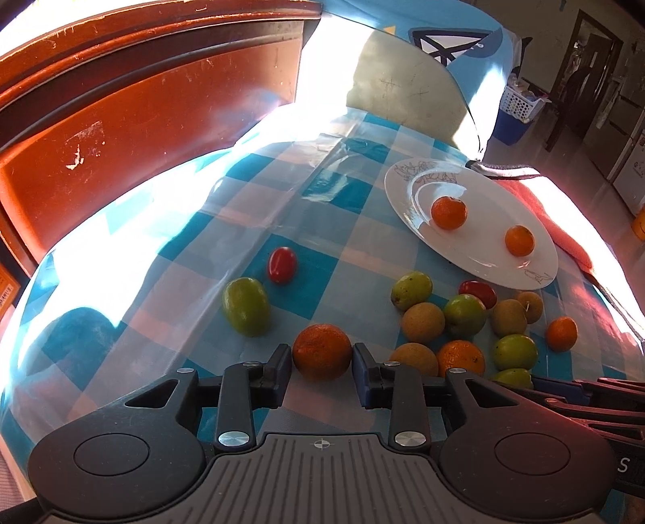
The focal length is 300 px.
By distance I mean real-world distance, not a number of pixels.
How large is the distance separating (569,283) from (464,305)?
0.198 metres

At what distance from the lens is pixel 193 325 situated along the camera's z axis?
17.1cm

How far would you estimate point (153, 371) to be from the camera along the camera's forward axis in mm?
150

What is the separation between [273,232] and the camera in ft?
0.752

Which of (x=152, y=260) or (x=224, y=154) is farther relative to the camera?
(x=224, y=154)

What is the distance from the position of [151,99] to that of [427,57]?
0.361 metres

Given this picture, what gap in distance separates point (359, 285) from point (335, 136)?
238 millimetres

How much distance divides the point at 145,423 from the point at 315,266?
16.6cm

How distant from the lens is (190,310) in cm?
17.8

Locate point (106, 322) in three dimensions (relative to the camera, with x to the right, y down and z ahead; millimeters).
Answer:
(-145, 29, 162)

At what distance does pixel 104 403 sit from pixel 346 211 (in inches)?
9.27

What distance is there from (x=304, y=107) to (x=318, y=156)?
0.543 feet

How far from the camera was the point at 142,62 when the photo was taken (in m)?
0.153

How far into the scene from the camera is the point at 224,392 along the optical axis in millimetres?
81

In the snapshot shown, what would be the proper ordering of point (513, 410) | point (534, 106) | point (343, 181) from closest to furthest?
1. point (513, 410)
2. point (343, 181)
3. point (534, 106)

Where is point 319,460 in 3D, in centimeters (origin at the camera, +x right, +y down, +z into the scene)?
(-0.1, 3.7, 5.4)

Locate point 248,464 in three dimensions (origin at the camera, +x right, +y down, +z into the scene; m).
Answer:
(-0.015, 0.038, 0.052)

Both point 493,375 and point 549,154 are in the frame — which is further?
point 549,154

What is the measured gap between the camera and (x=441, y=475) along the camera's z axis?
0.047 meters

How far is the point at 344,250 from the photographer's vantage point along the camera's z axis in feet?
0.749

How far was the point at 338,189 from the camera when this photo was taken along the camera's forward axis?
0.277 meters

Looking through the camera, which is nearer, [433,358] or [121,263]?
[433,358]

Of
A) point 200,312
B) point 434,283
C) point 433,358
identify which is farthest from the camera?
point 434,283
